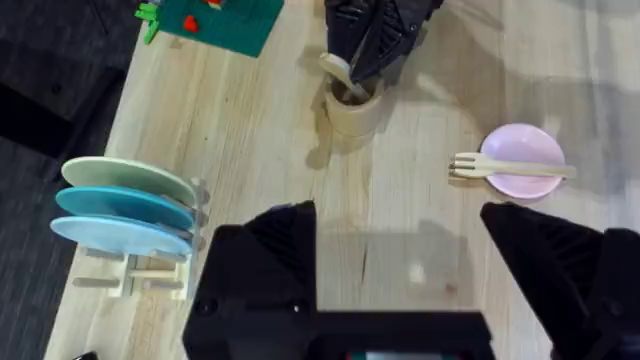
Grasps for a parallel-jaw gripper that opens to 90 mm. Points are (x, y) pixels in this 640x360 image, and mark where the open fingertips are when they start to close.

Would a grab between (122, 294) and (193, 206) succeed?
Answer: No

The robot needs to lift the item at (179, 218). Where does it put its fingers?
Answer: [[79, 251], [118, 154]]

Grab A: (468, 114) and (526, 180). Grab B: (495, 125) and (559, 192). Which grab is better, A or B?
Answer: B

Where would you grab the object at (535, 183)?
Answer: [[515, 205], [516, 122]]

